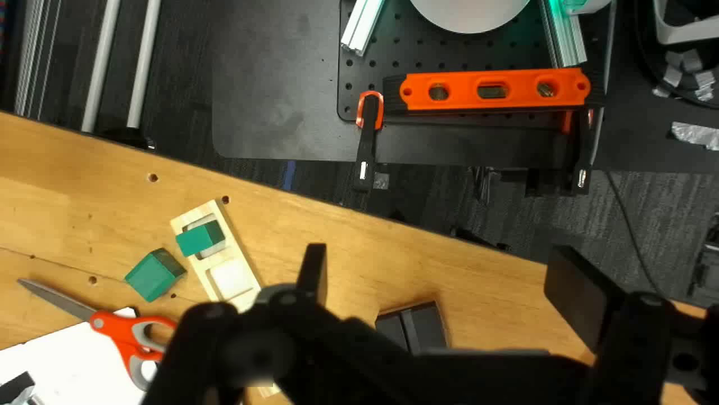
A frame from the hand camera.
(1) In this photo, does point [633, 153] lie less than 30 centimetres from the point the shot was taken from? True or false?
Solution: False.
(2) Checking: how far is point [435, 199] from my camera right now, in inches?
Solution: 55.8 inches.
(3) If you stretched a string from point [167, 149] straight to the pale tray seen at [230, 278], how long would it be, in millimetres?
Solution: 1159 millimetres.
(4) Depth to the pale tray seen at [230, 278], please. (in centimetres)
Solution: 44.8 centimetres.
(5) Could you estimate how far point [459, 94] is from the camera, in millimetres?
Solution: 417 millimetres.
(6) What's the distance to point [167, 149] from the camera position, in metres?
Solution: 1.439 metres.
